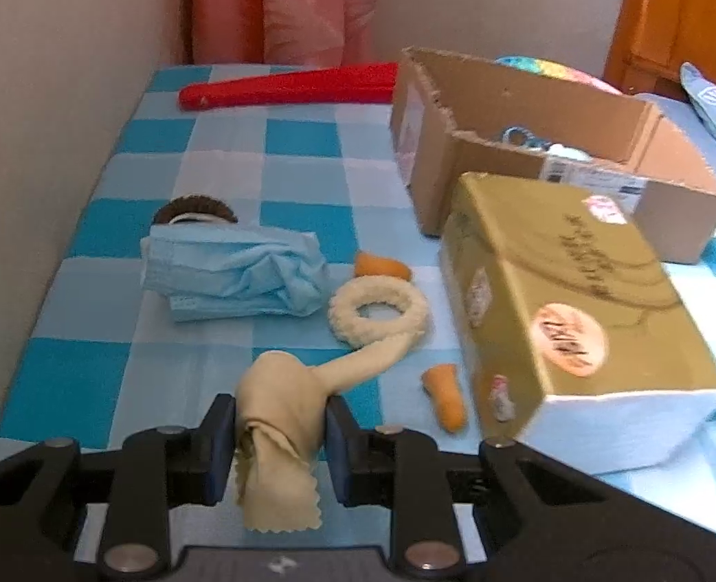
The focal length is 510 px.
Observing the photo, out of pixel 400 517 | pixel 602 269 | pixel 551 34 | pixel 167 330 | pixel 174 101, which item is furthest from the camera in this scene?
pixel 551 34

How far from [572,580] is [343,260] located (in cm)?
23.2

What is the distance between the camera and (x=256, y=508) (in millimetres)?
128

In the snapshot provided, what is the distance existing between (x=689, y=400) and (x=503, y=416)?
0.077 metres

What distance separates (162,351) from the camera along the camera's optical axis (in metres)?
0.217

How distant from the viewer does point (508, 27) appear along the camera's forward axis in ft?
3.647

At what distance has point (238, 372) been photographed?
0.706 ft

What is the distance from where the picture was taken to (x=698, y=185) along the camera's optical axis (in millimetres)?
319

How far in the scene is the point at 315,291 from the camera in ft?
0.766

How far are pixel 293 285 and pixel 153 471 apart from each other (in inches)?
5.96

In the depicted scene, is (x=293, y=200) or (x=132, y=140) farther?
(x=132, y=140)

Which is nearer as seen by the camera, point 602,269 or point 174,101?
point 602,269

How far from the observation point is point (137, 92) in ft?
1.264

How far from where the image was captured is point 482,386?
0.207 m

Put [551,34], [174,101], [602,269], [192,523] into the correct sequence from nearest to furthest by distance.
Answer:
[192,523] → [602,269] → [174,101] → [551,34]

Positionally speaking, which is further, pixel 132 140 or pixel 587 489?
pixel 132 140

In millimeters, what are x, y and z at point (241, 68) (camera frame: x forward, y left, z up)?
(456, 108, 218)

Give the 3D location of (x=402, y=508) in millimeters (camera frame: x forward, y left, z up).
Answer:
(74, -8, -33)

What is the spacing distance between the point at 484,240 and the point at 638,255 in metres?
0.078

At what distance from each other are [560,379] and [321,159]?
0.810ft

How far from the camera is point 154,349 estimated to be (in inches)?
8.55

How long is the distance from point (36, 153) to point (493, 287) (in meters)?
0.222

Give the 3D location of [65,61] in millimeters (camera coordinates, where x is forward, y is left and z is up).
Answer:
(230, 158, 130)
